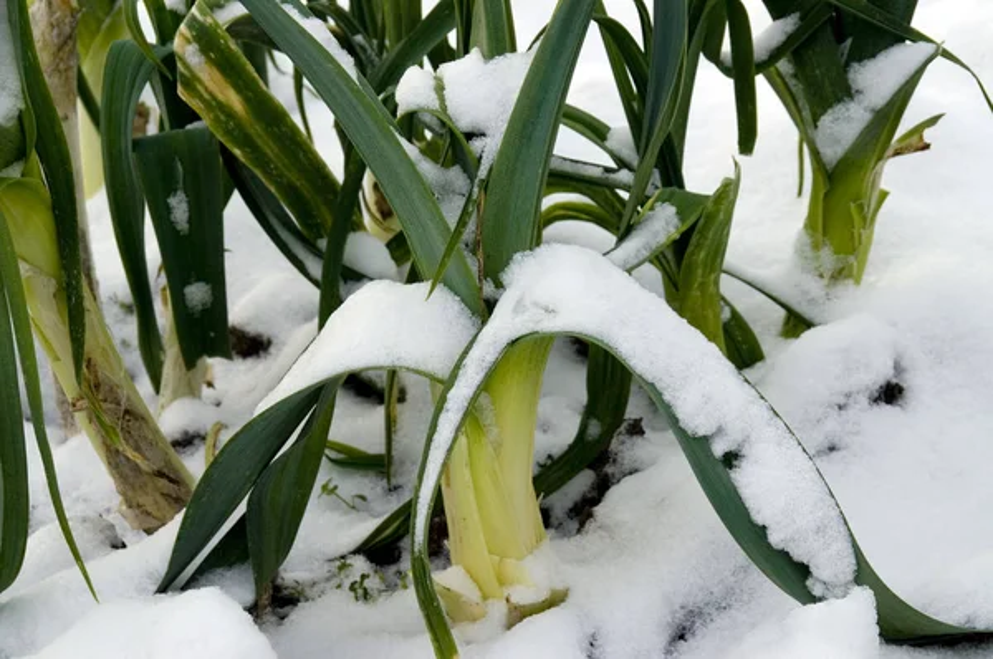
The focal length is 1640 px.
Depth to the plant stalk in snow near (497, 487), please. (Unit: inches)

~35.1in

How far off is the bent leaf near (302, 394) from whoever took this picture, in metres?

~0.862m

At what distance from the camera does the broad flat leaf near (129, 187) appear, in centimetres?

~98.9cm

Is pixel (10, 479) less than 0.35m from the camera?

nope

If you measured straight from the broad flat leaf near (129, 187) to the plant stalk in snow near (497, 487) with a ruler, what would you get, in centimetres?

~29.6cm

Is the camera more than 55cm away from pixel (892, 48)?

yep

